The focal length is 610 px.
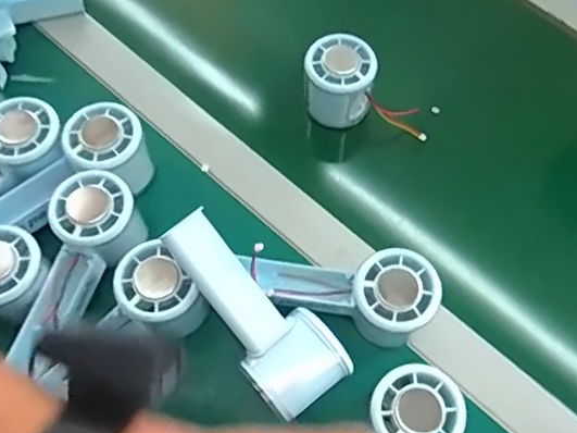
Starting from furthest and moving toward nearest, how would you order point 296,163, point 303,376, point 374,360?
point 296,163 > point 374,360 > point 303,376

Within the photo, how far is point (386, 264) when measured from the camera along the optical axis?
40.9 centimetres

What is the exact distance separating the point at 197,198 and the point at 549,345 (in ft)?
2.672

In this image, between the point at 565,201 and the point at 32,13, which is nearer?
the point at 32,13

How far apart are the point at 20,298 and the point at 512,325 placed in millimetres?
946

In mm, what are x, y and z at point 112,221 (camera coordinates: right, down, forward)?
(-123, 4, 436)

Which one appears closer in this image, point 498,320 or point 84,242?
point 84,242

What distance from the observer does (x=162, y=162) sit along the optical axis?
50.9 centimetres

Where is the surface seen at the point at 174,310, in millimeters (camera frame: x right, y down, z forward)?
(-74, 62, 404)

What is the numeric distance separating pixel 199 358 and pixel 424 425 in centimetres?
17.6

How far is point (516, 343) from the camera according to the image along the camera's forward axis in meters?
1.107

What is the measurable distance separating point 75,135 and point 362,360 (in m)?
0.271

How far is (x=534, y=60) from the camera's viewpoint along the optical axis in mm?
1220

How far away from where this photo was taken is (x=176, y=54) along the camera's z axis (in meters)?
2.062

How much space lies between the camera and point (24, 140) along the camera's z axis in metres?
0.465

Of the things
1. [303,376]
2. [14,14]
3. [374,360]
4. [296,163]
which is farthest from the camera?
[296,163]

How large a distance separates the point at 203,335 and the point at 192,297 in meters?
0.058

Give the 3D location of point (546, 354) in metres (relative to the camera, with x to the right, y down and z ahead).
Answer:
(0.462, 0.247, 1.065)

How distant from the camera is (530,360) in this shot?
107.7cm

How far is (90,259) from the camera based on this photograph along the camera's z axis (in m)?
0.444

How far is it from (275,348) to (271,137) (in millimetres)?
1732

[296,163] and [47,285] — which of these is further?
[296,163]

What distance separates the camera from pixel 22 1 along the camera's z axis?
56.7 centimetres
